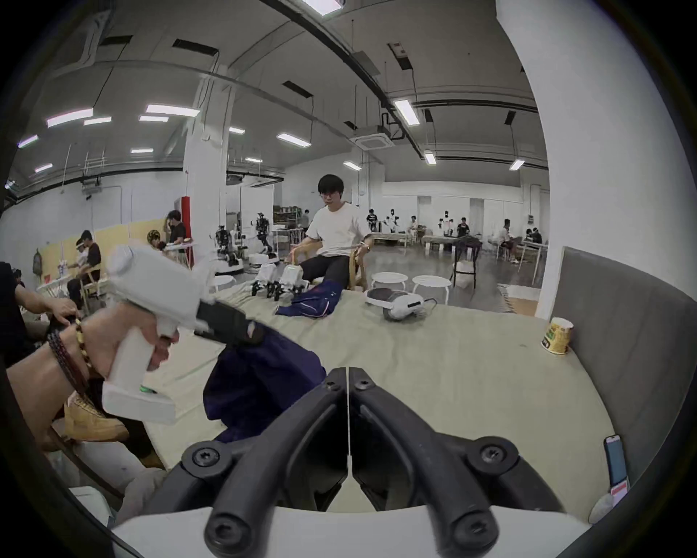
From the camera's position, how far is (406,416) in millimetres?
64

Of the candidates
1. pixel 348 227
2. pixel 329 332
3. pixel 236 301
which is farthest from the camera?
pixel 348 227

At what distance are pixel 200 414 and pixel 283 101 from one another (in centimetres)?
628.0

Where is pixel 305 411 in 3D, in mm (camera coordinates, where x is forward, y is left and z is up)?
(70, 17, -52)

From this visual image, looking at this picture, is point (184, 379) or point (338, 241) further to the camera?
point (338, 241)

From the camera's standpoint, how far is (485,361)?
528 millimetres

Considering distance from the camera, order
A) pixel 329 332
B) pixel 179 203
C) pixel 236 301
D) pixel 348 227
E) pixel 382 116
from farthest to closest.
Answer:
1. pixel 382 116
2. pixel 179 203
3. pixel 348 227
4. pixel 236 301
5. pixel 329 332

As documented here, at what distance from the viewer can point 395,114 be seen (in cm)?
382.4

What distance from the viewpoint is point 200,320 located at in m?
0.20

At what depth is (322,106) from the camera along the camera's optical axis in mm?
5185

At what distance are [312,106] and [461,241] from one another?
6358mm

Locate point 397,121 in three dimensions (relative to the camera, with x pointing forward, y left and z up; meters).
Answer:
(4.124, -1.230, 3.985)

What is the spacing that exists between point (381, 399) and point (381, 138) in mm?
6074

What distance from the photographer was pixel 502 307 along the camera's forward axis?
6.602 ft

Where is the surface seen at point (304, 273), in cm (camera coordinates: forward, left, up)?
(155.0, 33.3, 4.9)

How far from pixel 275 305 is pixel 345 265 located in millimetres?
643

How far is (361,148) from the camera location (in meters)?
5.32

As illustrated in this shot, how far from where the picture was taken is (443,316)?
2.814 feet

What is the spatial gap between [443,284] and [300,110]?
600.5cm

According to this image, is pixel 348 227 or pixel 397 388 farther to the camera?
pixel 348 227

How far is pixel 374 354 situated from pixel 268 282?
79.9 centimetres

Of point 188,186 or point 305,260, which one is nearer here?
point 305,260

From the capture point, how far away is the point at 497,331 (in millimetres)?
689
